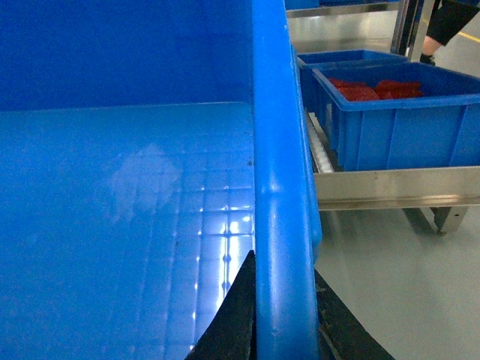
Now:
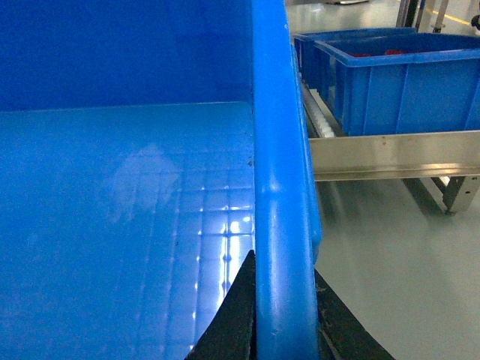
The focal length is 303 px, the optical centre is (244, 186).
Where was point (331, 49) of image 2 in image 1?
[328, 86]
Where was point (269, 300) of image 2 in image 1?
on the gripper
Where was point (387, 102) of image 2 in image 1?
[378, 141]
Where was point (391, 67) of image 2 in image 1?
[382, 112]
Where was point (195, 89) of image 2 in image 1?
moved
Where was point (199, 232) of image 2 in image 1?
moved
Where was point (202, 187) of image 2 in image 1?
moved
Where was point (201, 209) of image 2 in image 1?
moved
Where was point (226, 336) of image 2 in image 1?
on the gripper
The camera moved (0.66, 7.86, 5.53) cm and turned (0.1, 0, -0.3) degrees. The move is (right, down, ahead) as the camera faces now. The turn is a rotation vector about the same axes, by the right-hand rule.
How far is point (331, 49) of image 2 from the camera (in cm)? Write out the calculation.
In image 1: (328, 86)
Lens distortion: small
Corrected for the turn = (328, 86) rotated by (-0.1, 0, 0.3) degrees = (328, 87)
Parallax in y = 87 - 49 = 38 px
Pixels from centre = 87 - 186 = -99 px
Depth = (focal length * move down - pixels from centre * move ahead) / parallax = (303 * 7.86 - (-99) * 5.53) / 38 = (2381.58 - (-547.47)) / 38 = 2929.05 / 38 = 77.1 cm
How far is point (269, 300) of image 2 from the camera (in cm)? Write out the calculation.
In image 1: it moves with the camera, so can't triangulate
Depth by eye ~ 7.2 cm
